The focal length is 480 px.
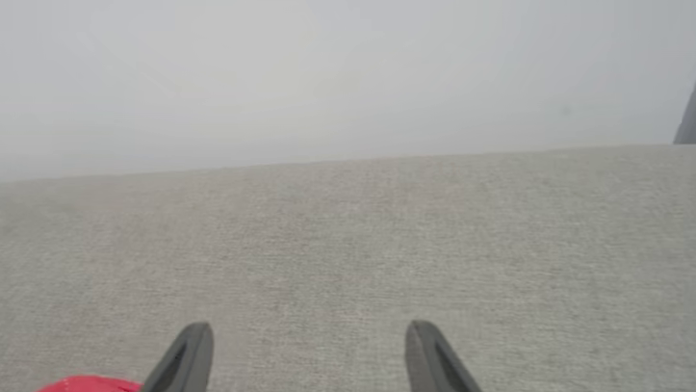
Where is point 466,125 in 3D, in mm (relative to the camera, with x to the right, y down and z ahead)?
(123, -73, 533)

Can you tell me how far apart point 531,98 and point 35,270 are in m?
0.472

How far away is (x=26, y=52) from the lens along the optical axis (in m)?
0.504

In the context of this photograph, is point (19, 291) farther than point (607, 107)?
No

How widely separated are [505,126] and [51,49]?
0.490m

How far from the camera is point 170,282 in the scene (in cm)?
28.0

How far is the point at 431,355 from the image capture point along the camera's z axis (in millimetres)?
91

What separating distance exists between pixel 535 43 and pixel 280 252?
336 mm

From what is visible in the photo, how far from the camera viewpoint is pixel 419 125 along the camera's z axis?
1.755 feet

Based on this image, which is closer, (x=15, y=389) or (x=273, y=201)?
(x=15, y=389)

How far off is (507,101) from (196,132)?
13.28 inches

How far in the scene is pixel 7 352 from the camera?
246 millimetres

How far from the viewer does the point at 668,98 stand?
0.507 meters

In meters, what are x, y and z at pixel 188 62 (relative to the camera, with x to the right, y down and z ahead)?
(-0.167, -0.140, 0.503)

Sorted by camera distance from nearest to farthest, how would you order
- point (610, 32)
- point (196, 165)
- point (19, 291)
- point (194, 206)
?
1. point (19, 291)
2. point (194, 206)
3. point (610, 32)
4. point (196, 165)

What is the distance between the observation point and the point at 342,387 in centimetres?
21.4

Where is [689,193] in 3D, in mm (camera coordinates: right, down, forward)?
(213, -1, 320)

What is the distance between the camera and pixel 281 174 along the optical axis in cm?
39.3

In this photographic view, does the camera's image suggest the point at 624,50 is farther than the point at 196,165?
No

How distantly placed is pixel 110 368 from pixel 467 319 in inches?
7.32

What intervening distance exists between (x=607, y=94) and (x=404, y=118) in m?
0.196

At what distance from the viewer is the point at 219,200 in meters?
0.360

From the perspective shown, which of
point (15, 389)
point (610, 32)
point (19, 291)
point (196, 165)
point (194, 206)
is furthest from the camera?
point (196, 165)
